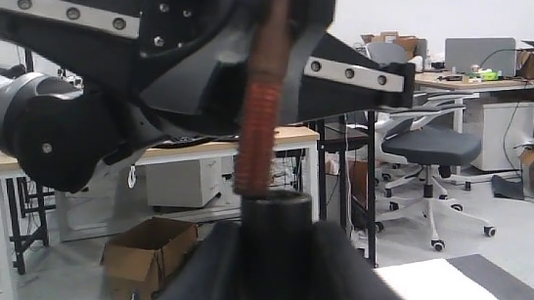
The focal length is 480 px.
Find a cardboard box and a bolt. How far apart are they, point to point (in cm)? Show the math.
Cardboard box: at (143, 256), depth ≈ 196.8 cm
Bolt: at (23, 2), depth ≈ 16.8 cm
Offset in the image plane ≈ 73.7 cm
Depth offset = 196.8 − 16.8 = 180.0 cm
Distance = √(offset in the image plane² + depth offset²) = √(73.7² + 180.0²) = 194.5 cm
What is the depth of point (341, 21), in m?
4.662
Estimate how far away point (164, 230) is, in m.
2.301
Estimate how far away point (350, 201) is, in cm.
257.3
